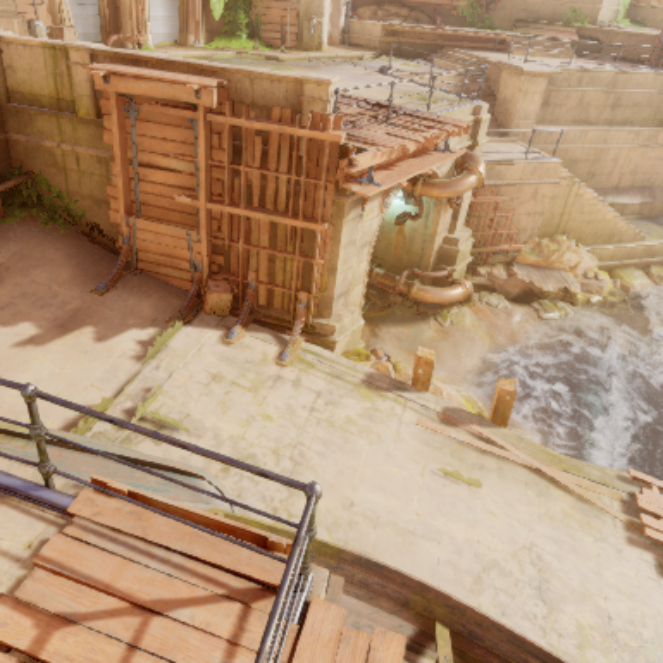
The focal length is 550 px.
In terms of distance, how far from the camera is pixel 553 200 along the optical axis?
19.5 metres

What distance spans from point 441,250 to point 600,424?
6.77 m

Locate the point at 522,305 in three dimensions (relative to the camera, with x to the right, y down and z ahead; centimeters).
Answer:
(671, -99, 1975)

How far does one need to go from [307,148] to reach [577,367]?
477 inches

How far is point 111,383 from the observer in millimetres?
10190

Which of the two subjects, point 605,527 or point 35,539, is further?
point 605,527

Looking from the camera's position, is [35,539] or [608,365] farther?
[608,365]

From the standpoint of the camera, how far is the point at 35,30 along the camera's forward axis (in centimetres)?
1489

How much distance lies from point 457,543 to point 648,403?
34.7 ft

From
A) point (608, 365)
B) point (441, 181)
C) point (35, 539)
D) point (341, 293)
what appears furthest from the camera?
point (608, 365)

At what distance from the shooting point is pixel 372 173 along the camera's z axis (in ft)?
35.3

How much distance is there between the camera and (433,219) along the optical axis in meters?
16.6

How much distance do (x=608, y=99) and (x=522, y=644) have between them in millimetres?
20648

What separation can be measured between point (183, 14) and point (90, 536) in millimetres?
20092

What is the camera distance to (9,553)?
369cm

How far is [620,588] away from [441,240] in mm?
10599

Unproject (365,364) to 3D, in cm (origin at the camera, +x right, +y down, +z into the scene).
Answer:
(79, 72, 1306)

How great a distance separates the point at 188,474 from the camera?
7.68m

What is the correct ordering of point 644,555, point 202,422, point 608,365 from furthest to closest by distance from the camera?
point 608,365, point 644,555, point 202,422

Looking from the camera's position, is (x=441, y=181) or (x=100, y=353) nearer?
(x=100, y=353)

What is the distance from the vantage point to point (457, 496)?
409 inches

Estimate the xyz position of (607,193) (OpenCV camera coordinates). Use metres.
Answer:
(11.67, -5.94, 23.63)

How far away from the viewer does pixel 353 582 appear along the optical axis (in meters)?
8.22
